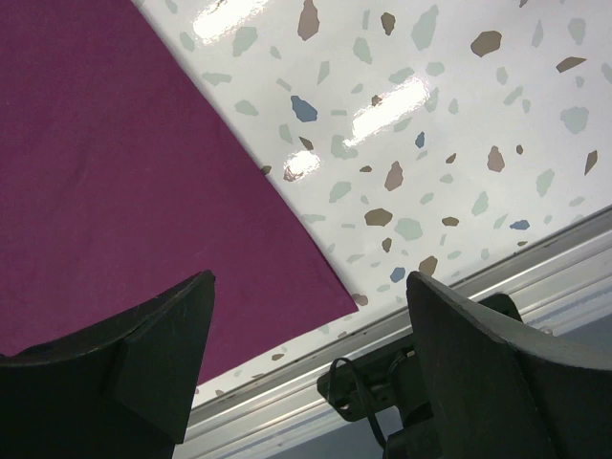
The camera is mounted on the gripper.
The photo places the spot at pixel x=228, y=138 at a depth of 10 inches.
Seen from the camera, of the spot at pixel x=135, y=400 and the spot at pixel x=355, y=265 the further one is the spot at pixel x=355, y=265.
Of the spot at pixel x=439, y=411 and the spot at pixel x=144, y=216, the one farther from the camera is the spot at pixel x=144, y=216.
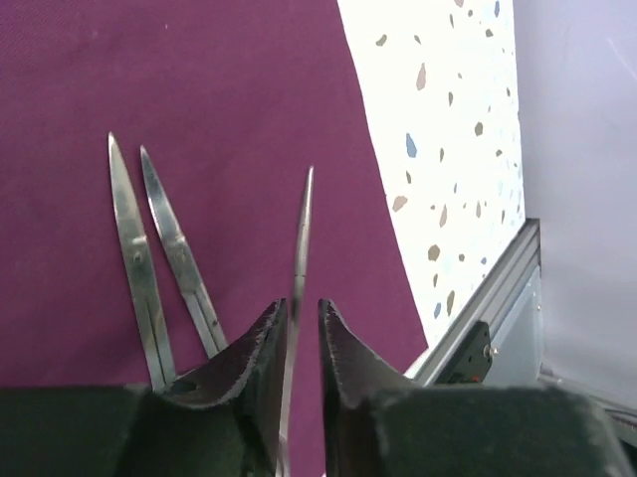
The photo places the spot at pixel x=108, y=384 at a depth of 6 inches.
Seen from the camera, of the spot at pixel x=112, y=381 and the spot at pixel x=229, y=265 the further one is the spot at pixel x=229, y=265.
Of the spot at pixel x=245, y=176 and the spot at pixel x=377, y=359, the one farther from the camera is the spot at pixel x=245, y=176.
